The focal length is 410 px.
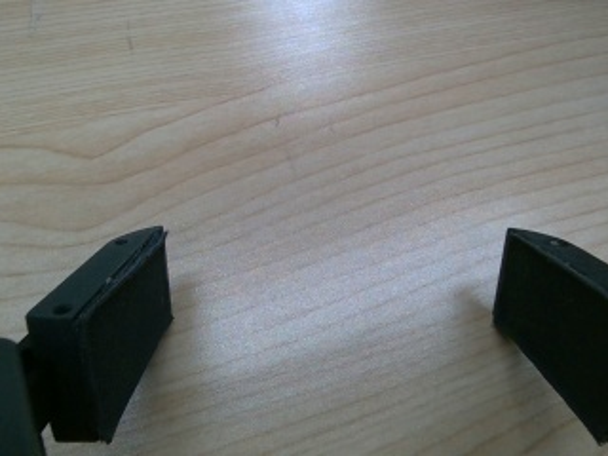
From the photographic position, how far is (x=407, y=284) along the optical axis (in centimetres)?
10.8

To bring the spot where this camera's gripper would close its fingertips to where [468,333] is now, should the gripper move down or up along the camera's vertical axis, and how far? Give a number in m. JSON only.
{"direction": "down", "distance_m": 0.018}

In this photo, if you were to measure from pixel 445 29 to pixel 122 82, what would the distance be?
0.12 meters

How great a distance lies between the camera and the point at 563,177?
0.12 metres

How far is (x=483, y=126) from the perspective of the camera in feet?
0.43

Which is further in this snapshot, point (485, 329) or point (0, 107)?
point (0, 107)

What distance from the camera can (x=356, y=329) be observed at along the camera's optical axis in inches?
4.00

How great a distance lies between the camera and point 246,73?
142mm

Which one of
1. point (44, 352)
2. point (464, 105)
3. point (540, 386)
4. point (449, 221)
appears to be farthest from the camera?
point (464, 105)

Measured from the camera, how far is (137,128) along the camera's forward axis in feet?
0.42

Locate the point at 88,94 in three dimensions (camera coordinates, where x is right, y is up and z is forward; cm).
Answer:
(-7.2, 4.5, 13.6)

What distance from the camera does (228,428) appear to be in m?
0.09

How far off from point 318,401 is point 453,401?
0.03m

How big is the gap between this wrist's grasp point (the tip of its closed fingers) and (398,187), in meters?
0.03

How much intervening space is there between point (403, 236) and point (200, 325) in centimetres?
5.9

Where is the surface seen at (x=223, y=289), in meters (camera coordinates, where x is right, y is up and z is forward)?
(-0.021, -0.016, 0.106)

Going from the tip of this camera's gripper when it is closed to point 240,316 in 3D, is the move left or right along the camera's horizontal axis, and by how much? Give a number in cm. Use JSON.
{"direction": "left", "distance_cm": 2.3}

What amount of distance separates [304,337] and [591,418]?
0.188ft

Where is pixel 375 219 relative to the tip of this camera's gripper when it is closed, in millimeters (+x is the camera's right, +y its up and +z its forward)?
(12, 10, 3)

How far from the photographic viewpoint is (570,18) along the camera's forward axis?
0.16 m

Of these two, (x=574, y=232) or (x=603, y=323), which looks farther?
(x=574, y=232)

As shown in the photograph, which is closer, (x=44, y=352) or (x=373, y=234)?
(x=44, y=352)

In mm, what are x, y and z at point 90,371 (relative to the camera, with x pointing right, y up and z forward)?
(-30, -20, 57)

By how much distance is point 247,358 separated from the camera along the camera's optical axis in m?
0.10

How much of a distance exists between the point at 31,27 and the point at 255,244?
0.13m

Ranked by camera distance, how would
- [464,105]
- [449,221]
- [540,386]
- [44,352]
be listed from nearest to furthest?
1. [44,352]
2. [540,386]
3. [449,221]
4. [464,105]

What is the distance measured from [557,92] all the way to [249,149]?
0.348 ft
